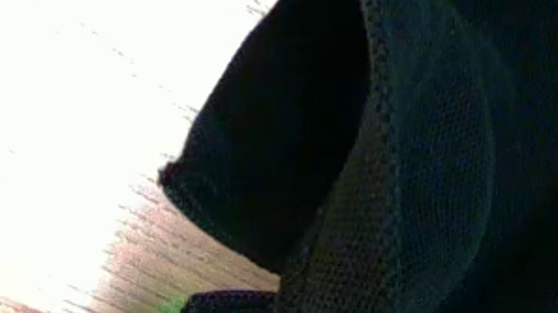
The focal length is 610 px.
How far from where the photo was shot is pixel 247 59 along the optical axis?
0.450 feet

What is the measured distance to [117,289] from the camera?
184mm

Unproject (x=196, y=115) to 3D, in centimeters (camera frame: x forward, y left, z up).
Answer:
(15.0, 1.9, 1.0)

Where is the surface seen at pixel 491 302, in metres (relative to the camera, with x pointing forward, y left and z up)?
(0.146, -0.053, -0.037)

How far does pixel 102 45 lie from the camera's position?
0.469ft

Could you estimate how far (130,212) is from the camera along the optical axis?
16.8 cm

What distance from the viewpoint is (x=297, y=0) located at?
0.431ft

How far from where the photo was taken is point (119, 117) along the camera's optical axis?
152 mm

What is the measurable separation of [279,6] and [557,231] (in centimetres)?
8.6

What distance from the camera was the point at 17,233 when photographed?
17.5 cm

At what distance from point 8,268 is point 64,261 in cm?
1.7

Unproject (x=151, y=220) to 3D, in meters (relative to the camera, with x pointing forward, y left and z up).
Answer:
(0.169, 0.034, -0.017)

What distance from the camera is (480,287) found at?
0.483ft

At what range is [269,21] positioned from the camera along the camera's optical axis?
0.440 ft

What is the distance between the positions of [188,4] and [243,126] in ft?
0.095

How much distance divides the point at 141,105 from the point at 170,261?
0.162 feet

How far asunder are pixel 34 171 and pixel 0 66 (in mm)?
29
